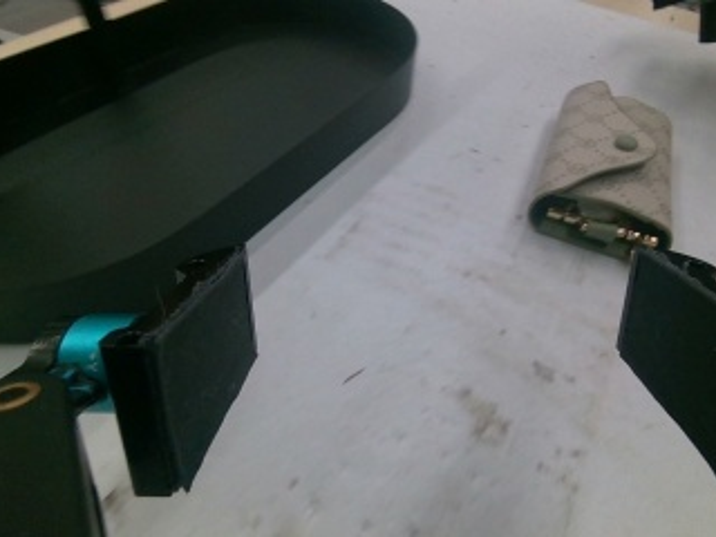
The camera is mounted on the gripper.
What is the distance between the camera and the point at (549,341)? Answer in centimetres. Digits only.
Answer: 18.4
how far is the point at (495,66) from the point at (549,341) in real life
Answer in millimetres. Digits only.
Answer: 224
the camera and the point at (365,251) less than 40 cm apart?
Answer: Yes.
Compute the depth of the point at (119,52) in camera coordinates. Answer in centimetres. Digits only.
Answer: 28.3
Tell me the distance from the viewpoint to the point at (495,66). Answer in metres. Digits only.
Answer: 0.330
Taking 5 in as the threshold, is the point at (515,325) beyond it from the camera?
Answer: Yes.
